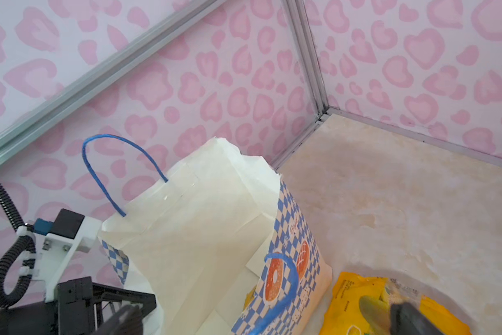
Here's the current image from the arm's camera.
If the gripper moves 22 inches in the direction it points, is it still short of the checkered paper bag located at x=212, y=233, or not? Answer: no
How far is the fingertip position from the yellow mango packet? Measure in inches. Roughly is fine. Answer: 15 inches
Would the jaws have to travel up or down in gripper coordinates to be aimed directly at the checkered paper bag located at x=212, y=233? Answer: down
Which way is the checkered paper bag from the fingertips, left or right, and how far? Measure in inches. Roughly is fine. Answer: left 4 inches
